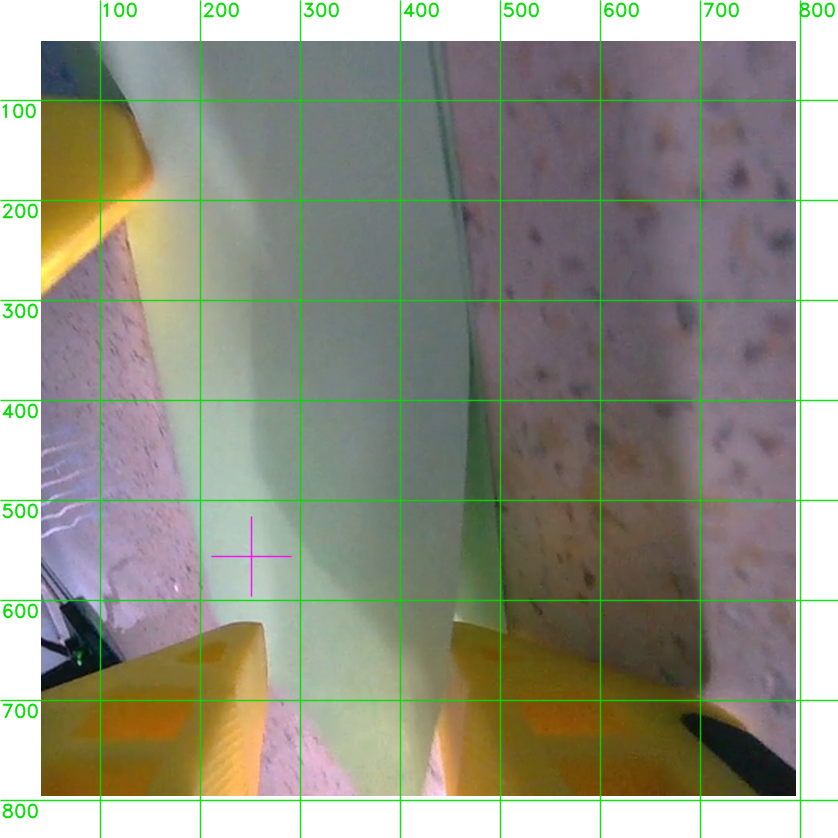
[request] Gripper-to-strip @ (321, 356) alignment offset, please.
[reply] left by 0.4 centimetres, up by 3.8 centimetres
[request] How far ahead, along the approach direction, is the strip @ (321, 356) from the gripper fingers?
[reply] 2.6 centimetres
